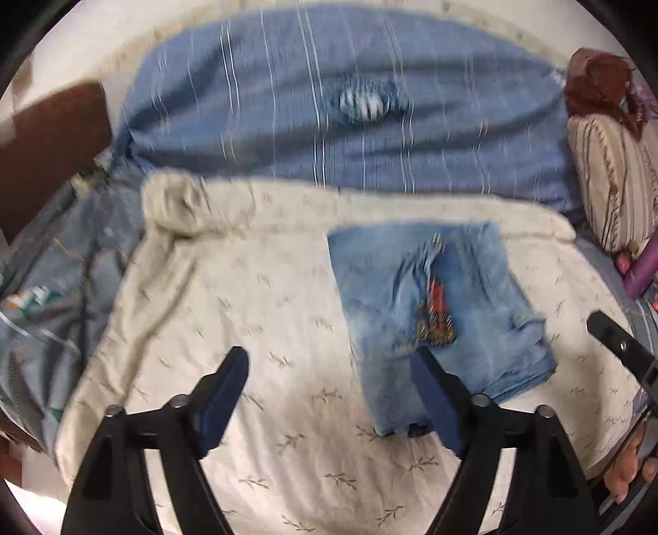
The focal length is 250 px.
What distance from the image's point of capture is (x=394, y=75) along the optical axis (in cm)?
34.0

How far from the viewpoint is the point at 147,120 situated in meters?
0.33

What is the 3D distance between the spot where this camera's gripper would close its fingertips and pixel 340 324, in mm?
123

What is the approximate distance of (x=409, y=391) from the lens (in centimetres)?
16.0

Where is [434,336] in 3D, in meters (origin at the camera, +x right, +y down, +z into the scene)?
(0.078, 0.039, 0.172)

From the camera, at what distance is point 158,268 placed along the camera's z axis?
0.31m

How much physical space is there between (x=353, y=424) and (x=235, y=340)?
143 mm

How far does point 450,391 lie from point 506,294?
0.20 meters

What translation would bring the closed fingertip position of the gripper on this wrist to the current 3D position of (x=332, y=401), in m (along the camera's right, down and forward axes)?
(0.004, 0.067, 0.069)

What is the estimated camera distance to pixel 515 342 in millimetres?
158

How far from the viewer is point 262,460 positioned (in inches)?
6.47

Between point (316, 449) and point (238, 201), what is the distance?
1.267 ft

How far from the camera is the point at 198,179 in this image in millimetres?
392

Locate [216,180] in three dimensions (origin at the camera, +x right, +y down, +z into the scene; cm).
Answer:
(-20.5, -18.9, 40.5)

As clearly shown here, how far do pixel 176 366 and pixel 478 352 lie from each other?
28.1 cm

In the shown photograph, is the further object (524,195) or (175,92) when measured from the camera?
(524,195)

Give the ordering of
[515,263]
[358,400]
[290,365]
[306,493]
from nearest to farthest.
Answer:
[306,493], [358,400], [290,365], [515,263]

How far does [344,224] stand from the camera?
367 mm

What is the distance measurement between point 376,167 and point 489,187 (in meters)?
0.23

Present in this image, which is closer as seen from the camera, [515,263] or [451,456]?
[451,456]

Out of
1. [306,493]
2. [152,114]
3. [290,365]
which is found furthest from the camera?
[152,114]

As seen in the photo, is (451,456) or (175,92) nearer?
(451,456)

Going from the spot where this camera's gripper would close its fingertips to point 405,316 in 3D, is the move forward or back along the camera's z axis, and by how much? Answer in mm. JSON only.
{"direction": "forward", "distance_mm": 61}

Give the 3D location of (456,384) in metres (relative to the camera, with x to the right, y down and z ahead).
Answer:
(0.049, 0.039, 0.082)

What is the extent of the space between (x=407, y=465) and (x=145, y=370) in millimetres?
280

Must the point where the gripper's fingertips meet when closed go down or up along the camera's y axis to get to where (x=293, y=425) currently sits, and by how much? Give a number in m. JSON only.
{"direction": "down", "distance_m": 0.085}

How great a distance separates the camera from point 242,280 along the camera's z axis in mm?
307
